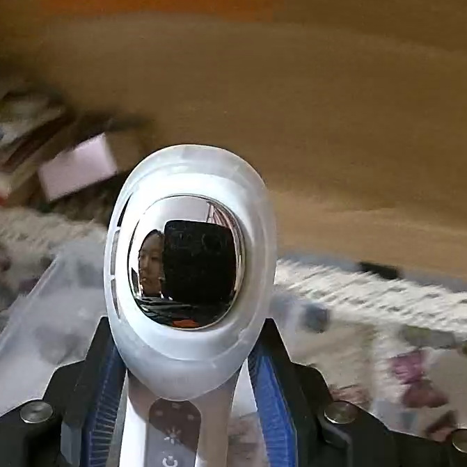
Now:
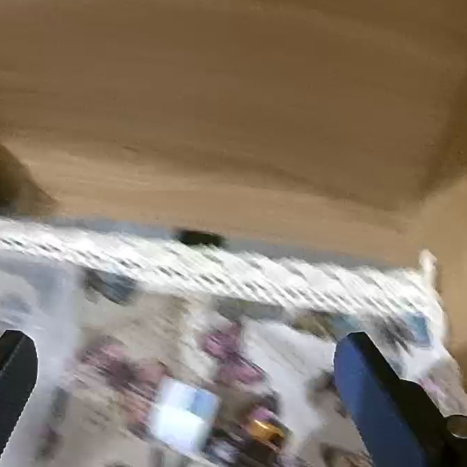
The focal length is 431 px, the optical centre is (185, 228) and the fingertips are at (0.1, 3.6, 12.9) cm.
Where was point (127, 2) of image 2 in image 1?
[319, 41]
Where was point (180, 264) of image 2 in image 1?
[365, 294]
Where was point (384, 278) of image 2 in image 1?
out of view
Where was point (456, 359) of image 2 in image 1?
out of view
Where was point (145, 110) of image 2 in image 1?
[334, 145]
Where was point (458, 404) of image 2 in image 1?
out of view
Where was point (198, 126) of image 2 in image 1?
[381, 163]
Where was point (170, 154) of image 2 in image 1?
[353, 189]
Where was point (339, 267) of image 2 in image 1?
out of view
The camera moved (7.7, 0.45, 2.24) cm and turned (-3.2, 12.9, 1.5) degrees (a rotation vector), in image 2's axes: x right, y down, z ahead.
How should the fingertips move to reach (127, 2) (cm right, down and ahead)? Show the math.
In image 1: (319, 41)
Lens distortion: too large to triangulate
Depth ≈ 28.7 cm
Right of the camera ≈ -4.3 cm
Down from the camera ≈ -16.8 cm
Offset = (right, down, depth) - fingertips = (-4.3, -16.8, 28.7) - (0.1, 3.6, 12.9) = (-4.4, -20.4, 15.8) cm
Is that point where the fingertips would close? no
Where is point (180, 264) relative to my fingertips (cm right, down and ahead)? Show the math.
In image 1: (365, 294)
Lens distortion: too large to triangulate
Depth ≈ 32.8 cm
Right of the camera = (x - centre x) · depth / focal length = (180 - 185) · 32.8 / 431 = -0.4 cm
Down from the camera = (y - centre y) · depth / focal length = (264 - 228) · 32.8 / 431 = 2.7 cm
Offset = (right, down, depth) - fingertips = (-0.4, 2.7, 32.8) - (0.1, 3.6, 12.9) = (-0.5, -0.9, 19.9) cm
Is that point where the fingertips would close? no
